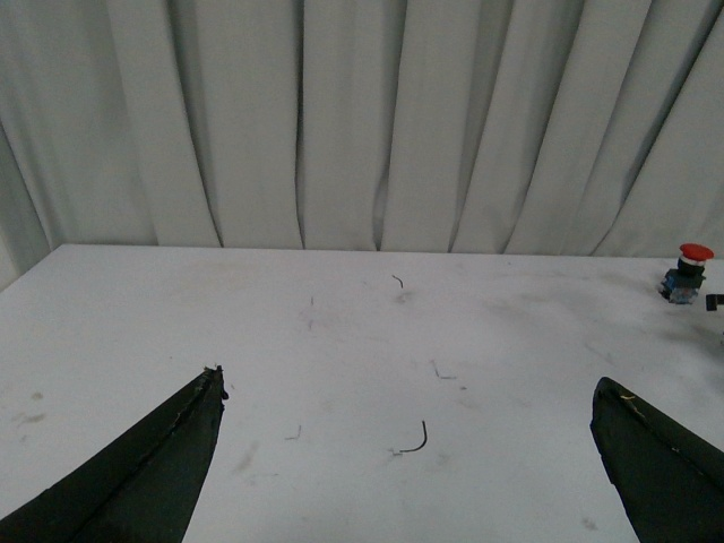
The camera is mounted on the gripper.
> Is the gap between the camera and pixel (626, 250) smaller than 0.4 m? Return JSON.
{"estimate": false}
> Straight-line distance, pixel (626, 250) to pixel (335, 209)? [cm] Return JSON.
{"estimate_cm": 45.8}
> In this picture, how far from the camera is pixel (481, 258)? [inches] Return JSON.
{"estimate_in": 27.4}
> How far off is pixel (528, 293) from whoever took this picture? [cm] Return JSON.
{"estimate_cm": 61.3}
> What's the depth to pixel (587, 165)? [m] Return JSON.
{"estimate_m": 0.594}
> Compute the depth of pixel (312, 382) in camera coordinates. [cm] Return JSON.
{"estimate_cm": 45.4}
